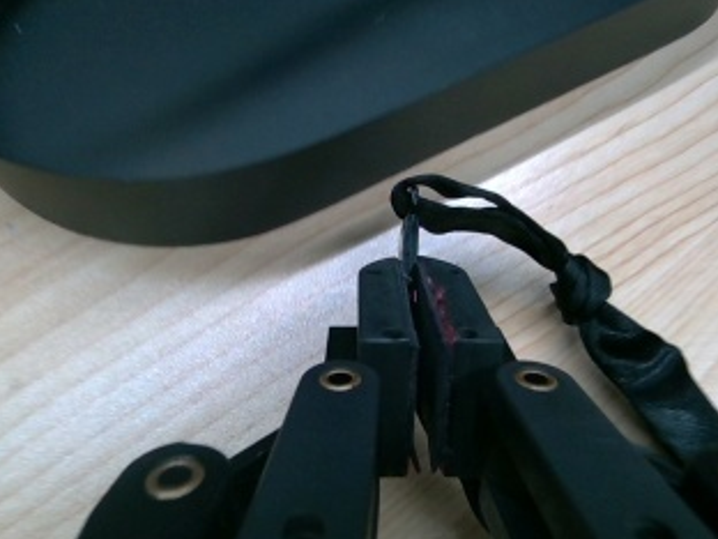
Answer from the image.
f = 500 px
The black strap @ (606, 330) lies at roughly 9.9 centimeters from the camera.
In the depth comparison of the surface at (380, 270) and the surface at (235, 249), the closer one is the surface at (380, 270).
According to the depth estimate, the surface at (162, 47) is 16.3 centimeters from the camera.
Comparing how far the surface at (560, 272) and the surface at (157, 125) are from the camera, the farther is the surface at (157, 125).
